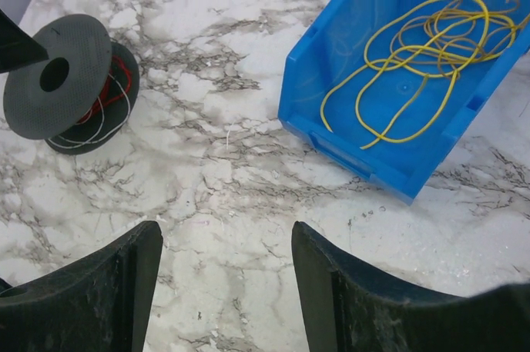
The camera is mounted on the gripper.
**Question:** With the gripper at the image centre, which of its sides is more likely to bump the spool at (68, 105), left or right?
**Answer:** left

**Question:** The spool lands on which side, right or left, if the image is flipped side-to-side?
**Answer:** right

